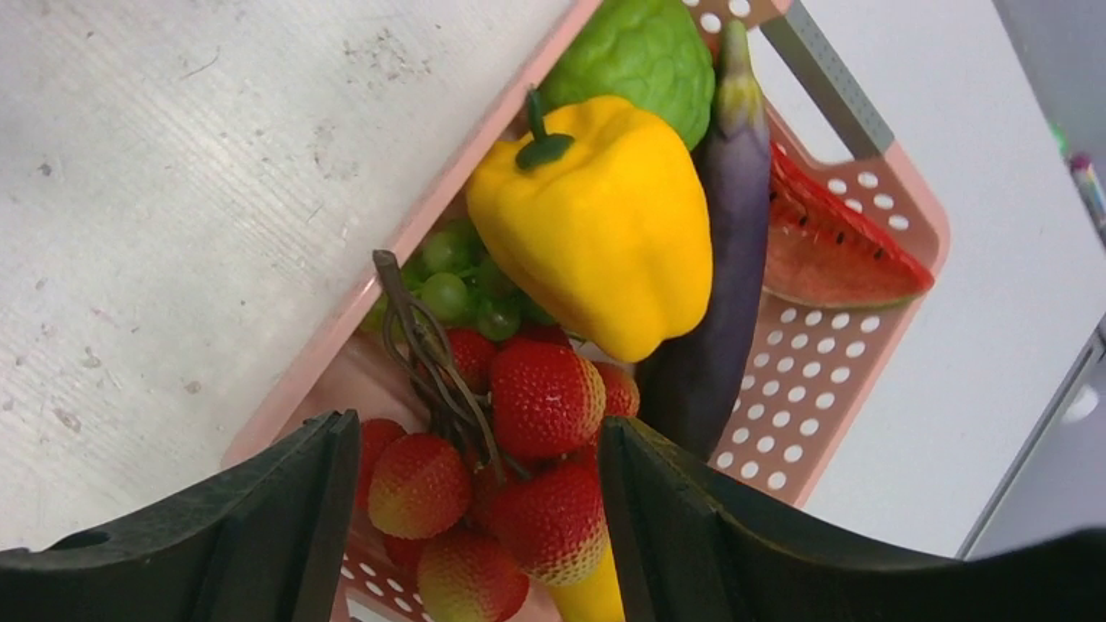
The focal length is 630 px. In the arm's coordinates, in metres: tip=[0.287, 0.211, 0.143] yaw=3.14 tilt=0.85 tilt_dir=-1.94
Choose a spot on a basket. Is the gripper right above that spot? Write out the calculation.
Basket: at (823, 349)
Going straight down, the gripper lands at: (363, 358)
Gap right in the image: about 0.217 m
Gap up in the image: about 0.000 m
Image right, in the arm's axes = (cos(yaw), sin(yaw)) = (cos(3.14), sin(3.14)) = (-1.000, 0.002)
Image up, in the arm's axes = (-sin(yaw), cos(yaw)) = (-0.002, -1.000)
Move = gap right * image right + gap up * image up = 0.217 * (-1.000, 0.002) + 0.000 * (-0.002, -1.000) = (-0.217, 0.000) m
Goal = tip + move = (0.287, 0.211) + (-0.217, 0.000) = (0.070, 0.211) m
Length of the move = sqrt((-0.217)^2 + 0.000^2) = 0.217 m
Lined up (within 0.02 m)? 0.217 >= 0.02, so no
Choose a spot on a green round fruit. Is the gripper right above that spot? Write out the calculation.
Green round fruit: at (636, 57)
Going straight down, the gripper lands at: (363, 358)
Gap right in the image: about 0.089 m
Gap up in the image: about 0.116 m
Image right, in the arm's axes = (cos(yaw), sin(yaw)) = (cos(3.14), sin(3.14)) = (-1.000, 0.002)
Image up, in the arm's axes = (-sin(yaw), cos(yaw)) = (-0.002, -1.000)
Move = gap right * image right + gap up * image up = 0.089 * (-1.000, 0.002) + 0.116 * (-0.002, -1.000) = (-0.089, -0.116) m
Goal = tip + move = (0.287, 0.211) + (-0.089, -0.116) = (0.198, 0.095) m
Length of the move = sqrt((-0.089)^2 + (-0.116)^2) = 0.146 m
Lined up (within 0.02 m)? 0.146 >= 0.02, so no
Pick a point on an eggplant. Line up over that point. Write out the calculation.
Eggplant: at (690, 374)
Going straight down, the gripper lands at: (363, 358)
Gap right in the image: about 0.139 m
Gap up in the image: about -0.008 m
Image right, in the arm's axes = (cos(yaw), sin(yaw)) = (cos(3.14), sin(3.14)) = (-1.000, 0.002)
Image up, in the arm's axes = (-sin(yaw), cos(yaw)) = (-0.002, -1.000)
Move = gap right * image right + gap up * image up = 0.139 * (-1.000, 0.002) + (-0.008) * (-0.002, -1.000) = (-0.139, 0.008) m
Goal = tip + move = (0.287, 0.211) + (-0.139, 0.008) = (0.148, 0.219) m
Length of the move = sqrt((-0.139)^2 + 0.008^2) = 0.139 m
Already lined up (within 0.02 m)? 0.139 >= 0.02, so no
